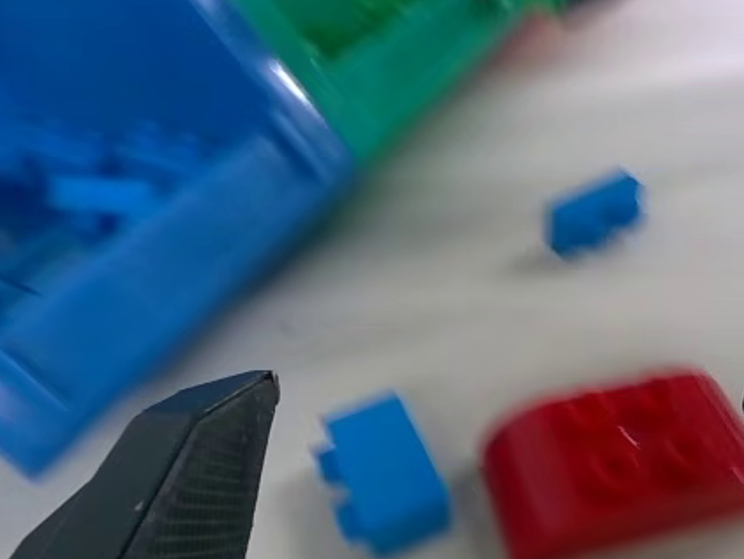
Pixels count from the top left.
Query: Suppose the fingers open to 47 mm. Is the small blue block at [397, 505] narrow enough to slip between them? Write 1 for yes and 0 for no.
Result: 1
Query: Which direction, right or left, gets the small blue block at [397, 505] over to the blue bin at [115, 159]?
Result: left
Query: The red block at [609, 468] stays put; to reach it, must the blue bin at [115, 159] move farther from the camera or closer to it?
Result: closer
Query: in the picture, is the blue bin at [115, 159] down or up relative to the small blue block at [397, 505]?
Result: up
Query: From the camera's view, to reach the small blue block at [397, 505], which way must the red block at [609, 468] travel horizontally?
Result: left
